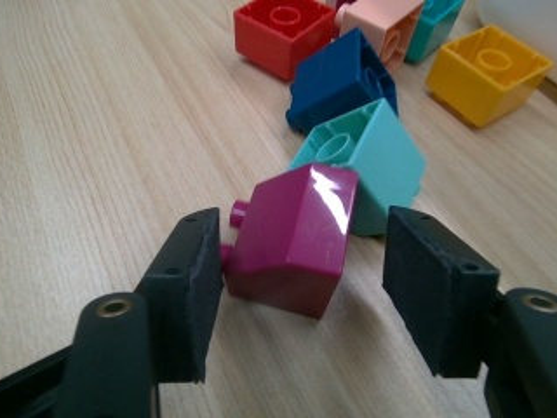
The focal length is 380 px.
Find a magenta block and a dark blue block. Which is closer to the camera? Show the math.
Magenta block: pixel (284, 263), depth ~ 8.9 cm
Dark blue block: pixel (343, 80), depth ~ 12.9 cm
Depths: 8.9 < 12.9
Answer: magenta block
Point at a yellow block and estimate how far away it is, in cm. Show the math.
Pixel: (486, 74)
Endpoints: (448, 43), (523, 101)
Apparent size = sqrt((523 - 448)**2 + (101 - 43)**2) = 95 px
Real size ~ 3.8 cm
Distance from the camera = focal length * real size / apparent size = 380 * 3.8 / 95 = 15.2 cm
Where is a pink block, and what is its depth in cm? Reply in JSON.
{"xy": [387, 18], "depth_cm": 14.5}
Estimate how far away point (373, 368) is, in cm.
10.5
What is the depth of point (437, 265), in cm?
7.2
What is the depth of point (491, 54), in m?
0.152
